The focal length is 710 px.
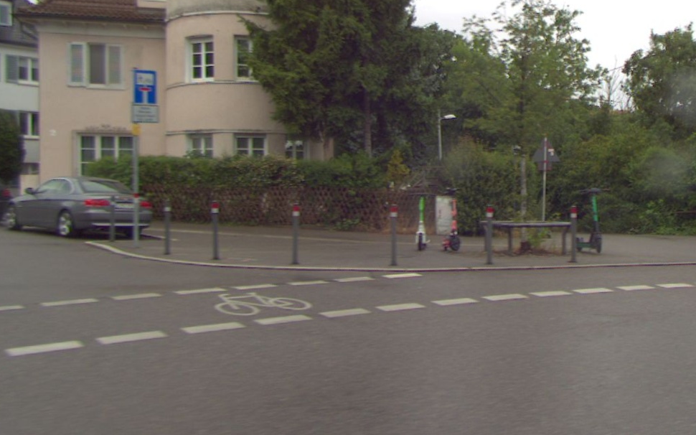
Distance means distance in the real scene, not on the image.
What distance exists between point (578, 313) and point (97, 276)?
19.7ft

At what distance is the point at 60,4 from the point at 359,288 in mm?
21022

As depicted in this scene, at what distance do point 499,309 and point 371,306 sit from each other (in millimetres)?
1384

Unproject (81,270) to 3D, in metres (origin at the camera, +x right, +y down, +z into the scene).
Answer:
(-3.56, 0.67, 10.31)

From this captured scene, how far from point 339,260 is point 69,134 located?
1806cm

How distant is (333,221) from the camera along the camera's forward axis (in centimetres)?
2054

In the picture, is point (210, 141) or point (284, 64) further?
point (210, 141)

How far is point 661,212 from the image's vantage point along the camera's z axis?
76.7ft

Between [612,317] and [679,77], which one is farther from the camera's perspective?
[679,77]

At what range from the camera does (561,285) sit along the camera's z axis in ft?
29.5

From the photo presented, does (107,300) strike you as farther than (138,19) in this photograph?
No

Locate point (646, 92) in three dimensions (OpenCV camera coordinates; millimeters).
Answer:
(14412, -5810, 32430)

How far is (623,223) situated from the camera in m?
25.1

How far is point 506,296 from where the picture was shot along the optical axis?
814 cm

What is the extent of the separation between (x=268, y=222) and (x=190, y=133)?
6027 mm

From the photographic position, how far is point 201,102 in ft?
79.7

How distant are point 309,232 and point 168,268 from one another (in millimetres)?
8655

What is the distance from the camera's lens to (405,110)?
2244 cm

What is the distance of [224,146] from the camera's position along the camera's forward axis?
79.5 ft

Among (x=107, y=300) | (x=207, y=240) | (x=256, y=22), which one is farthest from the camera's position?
(x=256, y=22)

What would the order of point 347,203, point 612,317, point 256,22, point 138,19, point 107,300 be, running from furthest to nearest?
point 138,19
point 256,22
point 347,203
point 107,300
point 612,317

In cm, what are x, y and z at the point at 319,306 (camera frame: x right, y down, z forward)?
(-28, 90, 767)

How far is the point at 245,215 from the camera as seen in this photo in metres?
21.7
